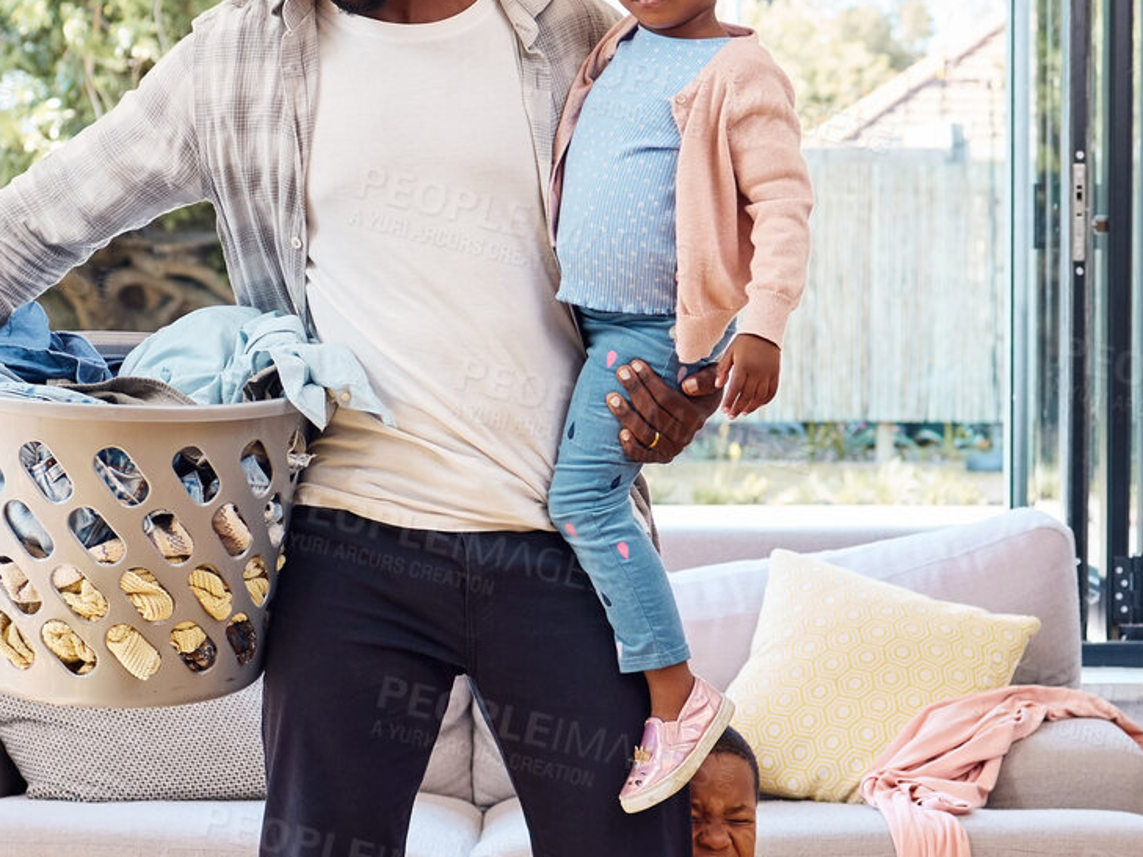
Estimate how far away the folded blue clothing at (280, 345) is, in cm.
221.9
